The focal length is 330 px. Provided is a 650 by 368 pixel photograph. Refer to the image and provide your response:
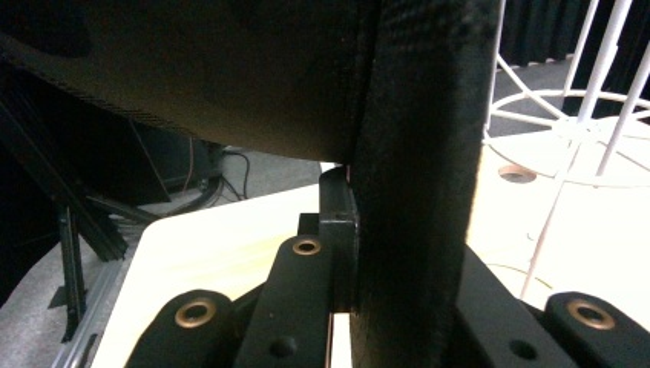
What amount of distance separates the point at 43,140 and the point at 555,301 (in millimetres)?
1359

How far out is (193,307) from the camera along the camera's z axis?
2.41 inches

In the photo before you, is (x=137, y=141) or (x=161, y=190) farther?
(x=161, y=190)

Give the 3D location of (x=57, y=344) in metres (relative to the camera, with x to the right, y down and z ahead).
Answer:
(-0.844, 0.504, 1.041)

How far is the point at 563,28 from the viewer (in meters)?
2.102

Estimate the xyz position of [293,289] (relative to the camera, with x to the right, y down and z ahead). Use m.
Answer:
(-0.006, 0.020, 0.064)

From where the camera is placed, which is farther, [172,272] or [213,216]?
[213,216]

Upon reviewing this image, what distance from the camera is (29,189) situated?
3.559 feet

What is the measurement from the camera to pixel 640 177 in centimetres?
43.4

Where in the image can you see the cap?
(417, 177)

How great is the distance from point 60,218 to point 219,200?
59.7 cm

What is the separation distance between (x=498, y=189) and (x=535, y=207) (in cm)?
5.2

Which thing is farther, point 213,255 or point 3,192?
point 3,192

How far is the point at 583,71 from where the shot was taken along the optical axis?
1444 mm

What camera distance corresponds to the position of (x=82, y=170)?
1215mm

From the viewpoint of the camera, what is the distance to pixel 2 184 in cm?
101.8

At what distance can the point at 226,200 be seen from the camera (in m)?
1.550

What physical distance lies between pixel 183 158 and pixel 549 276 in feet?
4.526
